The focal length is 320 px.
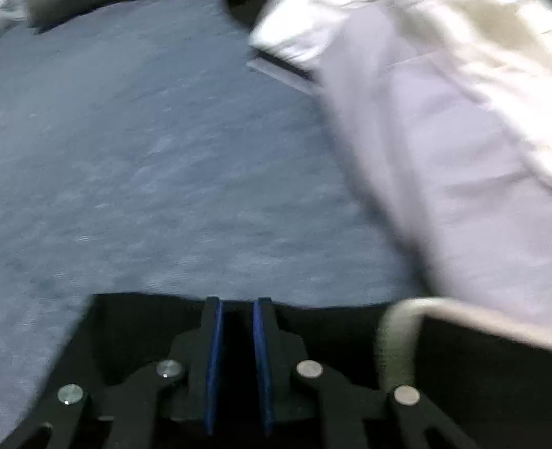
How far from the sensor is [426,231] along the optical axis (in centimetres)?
13.7

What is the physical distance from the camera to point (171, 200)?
7.47 inches

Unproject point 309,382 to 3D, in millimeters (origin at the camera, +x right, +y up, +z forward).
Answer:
(9, -40, 73)

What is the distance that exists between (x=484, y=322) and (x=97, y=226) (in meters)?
0.214

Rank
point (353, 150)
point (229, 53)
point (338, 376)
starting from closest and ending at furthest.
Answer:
point (338, 376) → point (353, 150) → point (229, 53)

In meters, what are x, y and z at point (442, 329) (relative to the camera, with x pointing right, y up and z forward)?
(0.064, -0.038, 0.103)

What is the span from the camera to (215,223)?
7.12 inches

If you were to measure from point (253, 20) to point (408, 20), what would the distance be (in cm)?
21.5

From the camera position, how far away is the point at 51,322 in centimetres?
14.3

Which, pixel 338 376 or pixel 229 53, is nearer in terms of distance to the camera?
pixel 338 376

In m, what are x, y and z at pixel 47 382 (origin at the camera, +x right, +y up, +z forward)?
(-0.120, -0.086, 0.122)

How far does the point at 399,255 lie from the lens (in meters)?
0.170

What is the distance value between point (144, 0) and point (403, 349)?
616 mm

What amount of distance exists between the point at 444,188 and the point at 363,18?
0.147m

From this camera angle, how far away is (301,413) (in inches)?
2.60

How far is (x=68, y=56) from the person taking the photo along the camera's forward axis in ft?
1.125

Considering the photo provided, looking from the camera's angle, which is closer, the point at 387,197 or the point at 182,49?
the point at 387,197

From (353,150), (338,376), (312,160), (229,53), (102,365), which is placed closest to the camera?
(338,376)

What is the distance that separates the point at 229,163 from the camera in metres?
0.206

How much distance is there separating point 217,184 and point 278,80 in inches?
5.02

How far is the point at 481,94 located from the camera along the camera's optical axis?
0.517 feet

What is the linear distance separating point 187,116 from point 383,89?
151 millimetres

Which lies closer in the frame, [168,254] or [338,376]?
[338,376]
